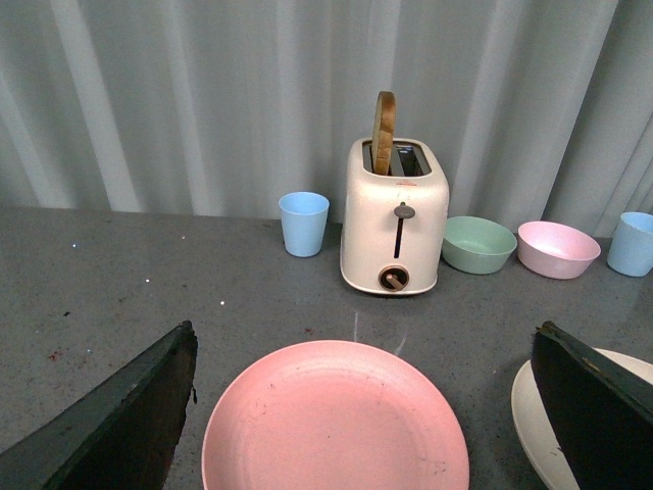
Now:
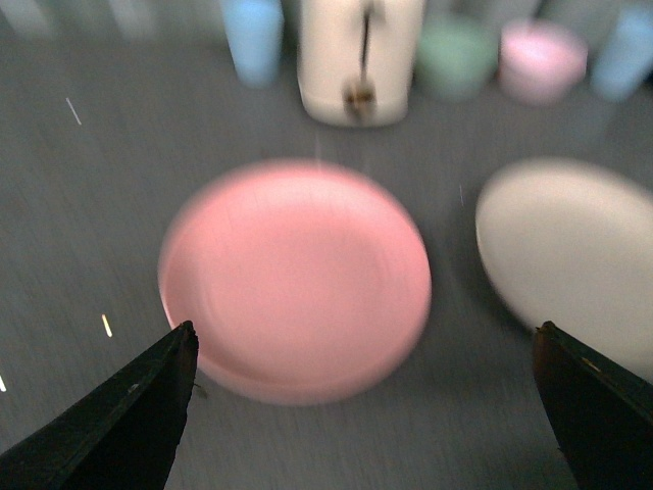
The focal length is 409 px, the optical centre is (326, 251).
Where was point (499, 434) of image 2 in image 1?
out of view
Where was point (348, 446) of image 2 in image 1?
out of view
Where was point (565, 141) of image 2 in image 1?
[592, 321]
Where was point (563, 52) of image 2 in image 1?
[576, 242]
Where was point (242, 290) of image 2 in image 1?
[276, 454]
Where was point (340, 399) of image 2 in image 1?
out of view
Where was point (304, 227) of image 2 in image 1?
[340, 392]
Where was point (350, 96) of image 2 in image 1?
[385, 275]
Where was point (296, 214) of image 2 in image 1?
[333, 380]
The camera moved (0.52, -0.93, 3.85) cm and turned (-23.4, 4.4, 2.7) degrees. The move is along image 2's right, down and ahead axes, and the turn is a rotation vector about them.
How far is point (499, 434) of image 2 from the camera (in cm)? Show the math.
Same point in image 1: out of view, so can't triangulate
Estimated depth ≈ 30.3 cm
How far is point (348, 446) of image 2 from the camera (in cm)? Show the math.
Same point in image 1: out of view, so can't triangulate
Estimated depth ≈ 29.2 cm
